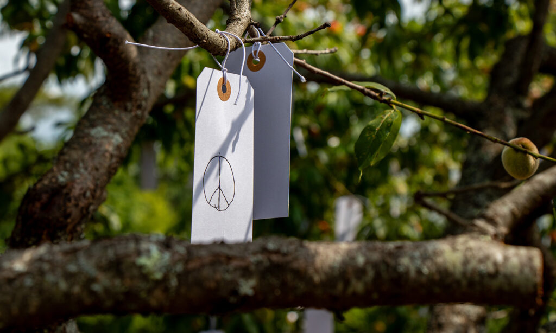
Seen from the camera, the fruit on branch lies at a depth of 28.1 inches.
The breadth of the fruit on branch is about 1.4 inches.
